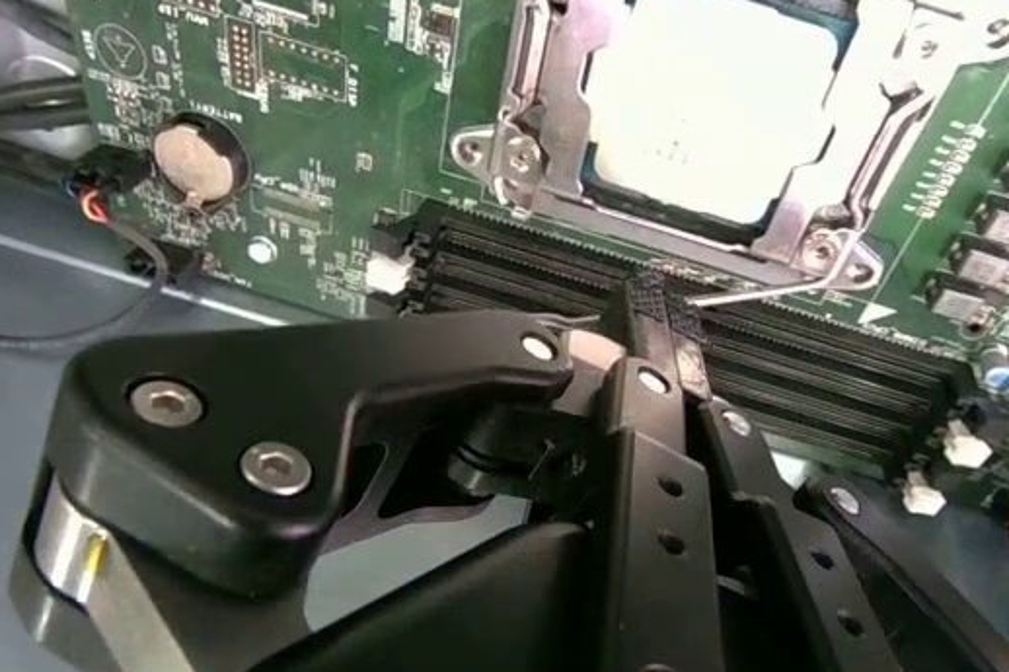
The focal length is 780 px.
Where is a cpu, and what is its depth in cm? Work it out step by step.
Location: (711, 96)
Edge pixels: (593, 67), (823, 136)
Size in the image = √((823 − 593)² + (136 − 67)²) = 240 px
Physical size ≈ 4.8 cm
Distance = focal length × physical size ÷ size in the image = 780 × 4.8 ÷ 240 = 15.6 cm
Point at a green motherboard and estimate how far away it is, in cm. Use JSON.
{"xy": [297, 32], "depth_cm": 16.7}
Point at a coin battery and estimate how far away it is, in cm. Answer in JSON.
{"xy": [197, 162], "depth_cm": 18.6}
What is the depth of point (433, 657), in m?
0.066
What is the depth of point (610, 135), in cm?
16.1
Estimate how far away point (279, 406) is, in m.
0.078
